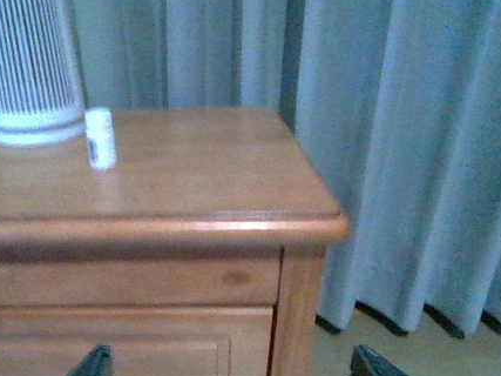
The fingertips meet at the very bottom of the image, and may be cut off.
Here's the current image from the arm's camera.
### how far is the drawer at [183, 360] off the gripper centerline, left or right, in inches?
left by 0.6in

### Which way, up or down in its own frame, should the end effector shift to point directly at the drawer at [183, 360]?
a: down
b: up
a: down

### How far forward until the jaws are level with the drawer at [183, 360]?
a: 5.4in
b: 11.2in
b: 11.2in

